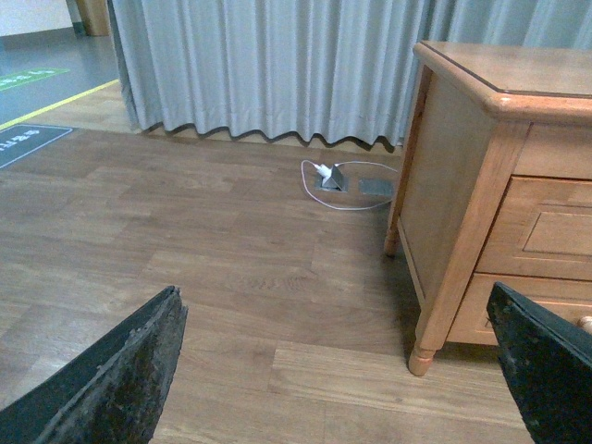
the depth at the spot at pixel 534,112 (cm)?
About 37 centimeters.
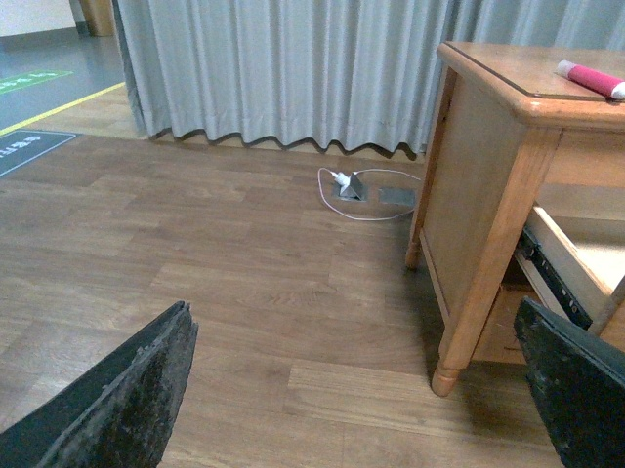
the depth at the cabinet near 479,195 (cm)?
About 52 centimeters.
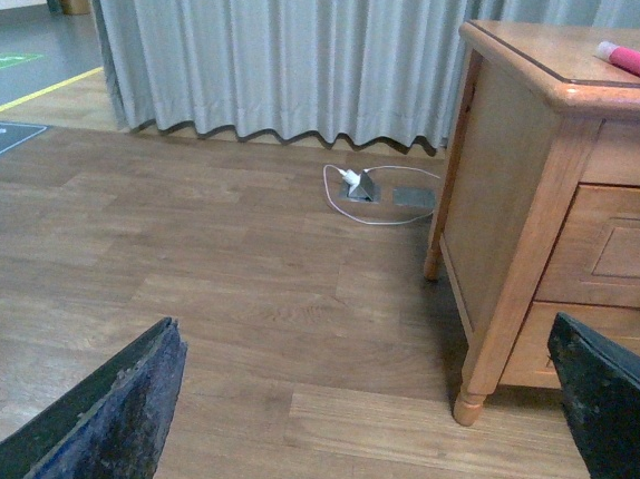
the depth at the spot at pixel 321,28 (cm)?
About 141 centimeters.
